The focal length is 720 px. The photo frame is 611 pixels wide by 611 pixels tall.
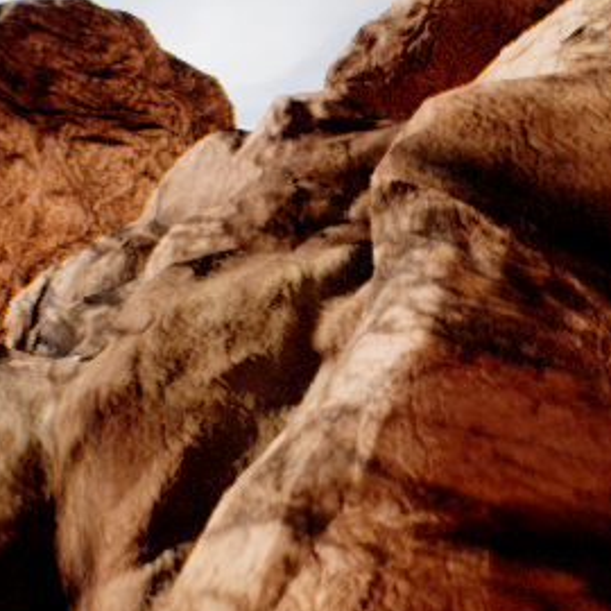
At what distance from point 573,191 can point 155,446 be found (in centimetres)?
419

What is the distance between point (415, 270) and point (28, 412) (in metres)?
4.64

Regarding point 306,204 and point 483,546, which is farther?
point 306,204

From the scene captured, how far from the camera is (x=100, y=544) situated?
6.71 m

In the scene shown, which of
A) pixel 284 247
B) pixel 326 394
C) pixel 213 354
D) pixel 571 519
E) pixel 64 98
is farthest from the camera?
pixel 64 98

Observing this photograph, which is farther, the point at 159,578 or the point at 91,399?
the point at 91,399

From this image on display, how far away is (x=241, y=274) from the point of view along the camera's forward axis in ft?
26.3

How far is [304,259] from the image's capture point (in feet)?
26.3

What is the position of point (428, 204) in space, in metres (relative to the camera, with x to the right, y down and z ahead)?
(1.07, -0.85, 6.05)

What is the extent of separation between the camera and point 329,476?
4.02 meters

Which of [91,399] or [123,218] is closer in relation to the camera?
[91,399]

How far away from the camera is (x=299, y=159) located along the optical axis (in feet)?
32.6

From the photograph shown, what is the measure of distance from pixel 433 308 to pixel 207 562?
2.23 meters

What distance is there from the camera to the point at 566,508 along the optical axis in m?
4.17

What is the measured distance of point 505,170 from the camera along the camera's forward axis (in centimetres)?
599

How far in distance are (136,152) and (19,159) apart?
4.39m

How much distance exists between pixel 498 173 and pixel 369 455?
3.02 meters

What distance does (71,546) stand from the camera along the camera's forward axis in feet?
23.5

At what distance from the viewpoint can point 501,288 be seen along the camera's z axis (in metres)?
5.37

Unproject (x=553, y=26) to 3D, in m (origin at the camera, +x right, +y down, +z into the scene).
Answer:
(13.81, -15.58, 38.44)

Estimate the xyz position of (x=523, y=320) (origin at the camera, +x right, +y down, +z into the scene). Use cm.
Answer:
(164, 11, 519)

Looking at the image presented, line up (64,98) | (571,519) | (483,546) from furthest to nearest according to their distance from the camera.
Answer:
(64,98) > (571,519) > (483,546)

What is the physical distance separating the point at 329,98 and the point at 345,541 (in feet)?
27.6
